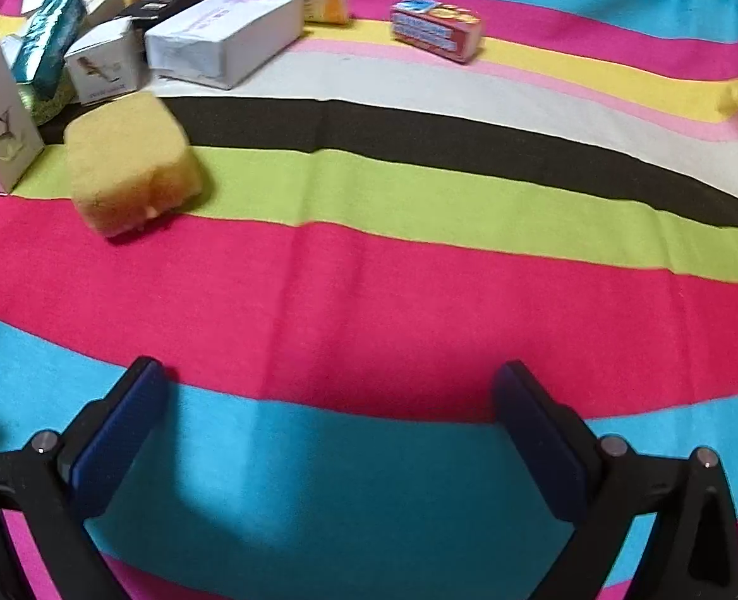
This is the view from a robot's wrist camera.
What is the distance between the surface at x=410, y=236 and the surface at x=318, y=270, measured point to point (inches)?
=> Somewhere around 1.5 inches.
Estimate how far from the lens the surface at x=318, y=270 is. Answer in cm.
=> I'd say 13.5 centimetres.
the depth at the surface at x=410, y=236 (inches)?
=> Estimated at 5.8 inches.
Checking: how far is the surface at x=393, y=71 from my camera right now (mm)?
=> 207 millimetres.
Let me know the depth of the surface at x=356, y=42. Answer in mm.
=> The depth is 223 millimetres.
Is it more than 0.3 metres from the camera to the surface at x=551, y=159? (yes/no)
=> no
